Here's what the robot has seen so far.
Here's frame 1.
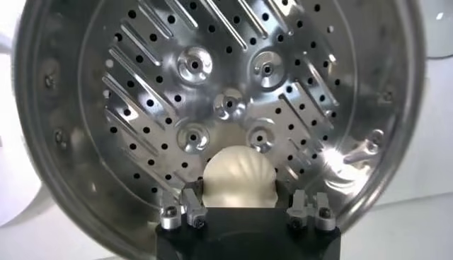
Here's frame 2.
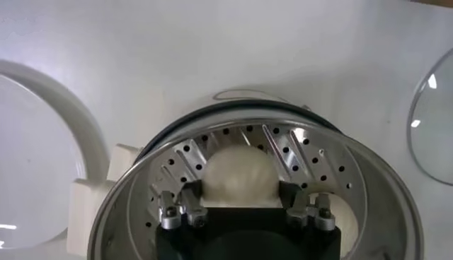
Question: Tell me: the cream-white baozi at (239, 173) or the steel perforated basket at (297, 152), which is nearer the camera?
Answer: The cream-white baozi.

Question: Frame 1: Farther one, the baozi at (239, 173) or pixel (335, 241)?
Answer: The baozi at (239, 173).

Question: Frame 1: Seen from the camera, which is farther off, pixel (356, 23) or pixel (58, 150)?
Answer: Pixel (356, 23).

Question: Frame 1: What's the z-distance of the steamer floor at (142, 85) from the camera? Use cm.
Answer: Around 22.2 cm.

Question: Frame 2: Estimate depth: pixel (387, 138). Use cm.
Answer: Around 41.6 cm.

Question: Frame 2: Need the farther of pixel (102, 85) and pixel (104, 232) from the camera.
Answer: Pixel (102, 85).

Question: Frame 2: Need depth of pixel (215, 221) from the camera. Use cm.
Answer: Around 14.6 cm.

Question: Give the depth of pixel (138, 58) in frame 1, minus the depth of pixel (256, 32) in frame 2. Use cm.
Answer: -13.8 cm.

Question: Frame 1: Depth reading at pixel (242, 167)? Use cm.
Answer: Around 22.0 cm.

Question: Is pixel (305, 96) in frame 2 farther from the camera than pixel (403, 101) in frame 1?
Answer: Yep.

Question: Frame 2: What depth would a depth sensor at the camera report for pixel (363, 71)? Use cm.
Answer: Around 37.8 cm.

